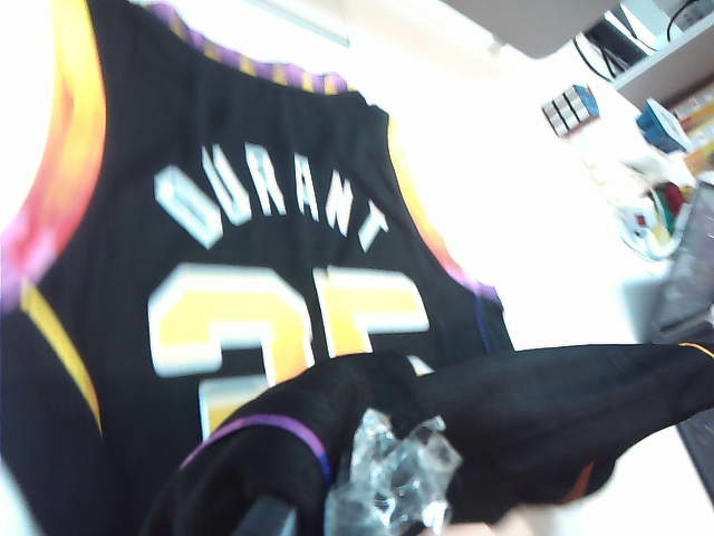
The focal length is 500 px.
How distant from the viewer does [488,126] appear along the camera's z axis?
0.652 metres

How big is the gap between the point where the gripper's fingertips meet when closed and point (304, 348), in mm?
237

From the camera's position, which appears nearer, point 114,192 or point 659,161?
point 114,192

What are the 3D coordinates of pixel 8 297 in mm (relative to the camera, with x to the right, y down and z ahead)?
(-167, 13, 237)

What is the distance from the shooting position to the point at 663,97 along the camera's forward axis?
3.076 feet

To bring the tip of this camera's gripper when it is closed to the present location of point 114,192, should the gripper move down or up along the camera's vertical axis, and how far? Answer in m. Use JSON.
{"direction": "up", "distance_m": 0.082}

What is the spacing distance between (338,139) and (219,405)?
0.257 m

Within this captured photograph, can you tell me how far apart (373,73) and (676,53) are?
0.615 metres

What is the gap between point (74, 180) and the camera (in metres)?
0.279

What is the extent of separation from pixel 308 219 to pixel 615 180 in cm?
62.6

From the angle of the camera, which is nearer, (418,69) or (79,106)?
(79,106)

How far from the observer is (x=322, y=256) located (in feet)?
1.226

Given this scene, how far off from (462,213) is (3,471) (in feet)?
1.402

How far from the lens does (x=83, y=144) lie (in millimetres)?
291

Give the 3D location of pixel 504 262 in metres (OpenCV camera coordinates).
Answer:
(0.148, -0.007, 0.541)

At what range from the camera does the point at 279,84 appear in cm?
42.3

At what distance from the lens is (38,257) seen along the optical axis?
0.827 ft

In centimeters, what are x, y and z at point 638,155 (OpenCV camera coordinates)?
(42.1, -17.6, 78.8)

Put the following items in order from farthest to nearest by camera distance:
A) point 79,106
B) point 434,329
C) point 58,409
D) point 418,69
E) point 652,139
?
1. point 652,139
2. point 418,69
3. point 434,329
4. point 79,106
5. point 58,409

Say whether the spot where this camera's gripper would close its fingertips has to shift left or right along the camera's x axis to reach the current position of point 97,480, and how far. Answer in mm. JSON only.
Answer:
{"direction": "left", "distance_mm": 112}

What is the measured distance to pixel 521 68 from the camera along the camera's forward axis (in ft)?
2.690

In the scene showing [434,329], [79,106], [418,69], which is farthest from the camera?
[418,69]

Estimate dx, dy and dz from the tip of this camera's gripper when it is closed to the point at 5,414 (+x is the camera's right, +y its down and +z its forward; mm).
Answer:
(-146, 25, 123)

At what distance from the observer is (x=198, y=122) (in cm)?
35.0

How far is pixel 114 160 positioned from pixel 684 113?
1019 millimetres

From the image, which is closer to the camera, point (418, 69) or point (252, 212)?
point (252, 212)

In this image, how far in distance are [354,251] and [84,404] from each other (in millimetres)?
215
